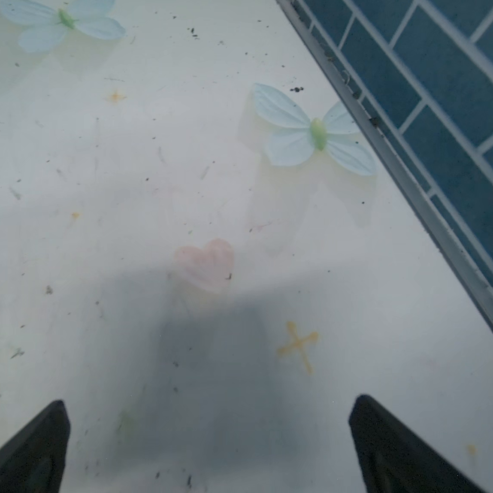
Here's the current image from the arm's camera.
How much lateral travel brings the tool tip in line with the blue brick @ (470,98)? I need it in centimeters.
right by 21.8
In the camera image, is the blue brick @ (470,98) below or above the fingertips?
above
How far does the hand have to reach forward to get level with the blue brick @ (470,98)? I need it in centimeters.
20.4
